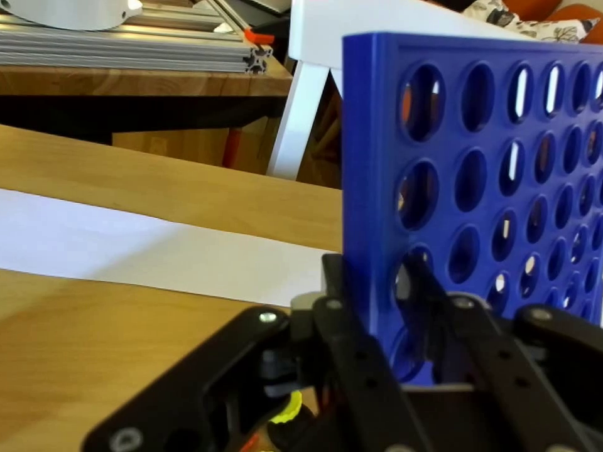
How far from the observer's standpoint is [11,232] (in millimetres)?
319

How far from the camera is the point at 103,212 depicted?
361 millimetres

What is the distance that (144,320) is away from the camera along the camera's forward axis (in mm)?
304

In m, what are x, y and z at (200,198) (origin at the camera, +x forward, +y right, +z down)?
(0.411, -0.091, -0.024)

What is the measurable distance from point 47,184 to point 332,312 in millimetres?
323

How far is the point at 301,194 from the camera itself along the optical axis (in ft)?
1.535

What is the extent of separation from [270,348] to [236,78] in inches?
20.16

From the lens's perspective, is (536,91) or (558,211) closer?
(536,91)

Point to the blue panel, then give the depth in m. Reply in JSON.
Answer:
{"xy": [491, 188], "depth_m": 0.183}

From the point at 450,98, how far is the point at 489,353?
90 millimetres

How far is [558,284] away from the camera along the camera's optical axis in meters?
0.251

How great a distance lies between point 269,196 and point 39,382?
0.830 ft

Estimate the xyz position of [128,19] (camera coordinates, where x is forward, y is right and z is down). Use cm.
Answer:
(56.0, -21.1, -25.3)

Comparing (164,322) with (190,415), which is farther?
(164,322)

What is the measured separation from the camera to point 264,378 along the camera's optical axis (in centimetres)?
11.8

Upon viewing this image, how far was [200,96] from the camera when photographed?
588 mm

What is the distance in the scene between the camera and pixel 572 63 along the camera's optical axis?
204 mm

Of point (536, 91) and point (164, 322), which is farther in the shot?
point (164, 322)
